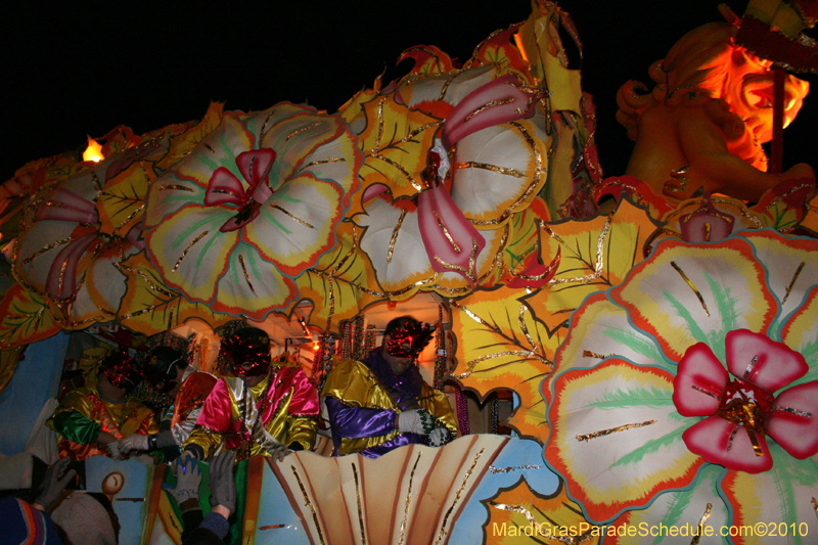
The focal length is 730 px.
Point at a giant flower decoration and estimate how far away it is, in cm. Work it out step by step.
Location: (252, 209)
Endpoints: (174, 288), (342, 119)
Apparent size = √((342 - 174)² + (288 - 119)²) = 238 px
Actual size ≈ 128.8 cm
Distance from the camera = focal length · actual size / apparent size = 730 · 128.8 / 238 = 395.1 cm
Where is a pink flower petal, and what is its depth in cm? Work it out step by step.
Location: (448, 233)
Endpoints: (426, 189), (472, 283)
Apparent size = √((472 - 426)² + (283 - 189)²) = 105 px
Actual size ≈ 52.3 cm
Distance from the camera = focal length · actual size / apparent size = 730 · 52.3 / 105 = 363.6 cm
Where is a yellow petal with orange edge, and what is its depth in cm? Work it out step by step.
Location: (698, 293)
Endpoints: (612, 300), (768, 289)
Apparent size = √((768 - 612)² + (300 - 289)²) = 156 px
Actual size ≈ 66.0 cm
Distance from the camera = focal length · actual size / apparent size = 730 · 66.0 / 156 = 308.8 cm
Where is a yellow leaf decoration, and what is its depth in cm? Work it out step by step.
Location: (504, 353)
Endpoints: (478, 291), (543, 439)
Apparent size = √((543 - 478)² + (439 - 291)²) = 162 px
Actual size ≈ 74.5 cm
Distance from the camera = focal length · actual size / apparent size = 730 · 74.5 / 162 = 335.7 cm
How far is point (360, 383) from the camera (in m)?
4.424
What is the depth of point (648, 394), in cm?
307.1
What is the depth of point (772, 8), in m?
4.643
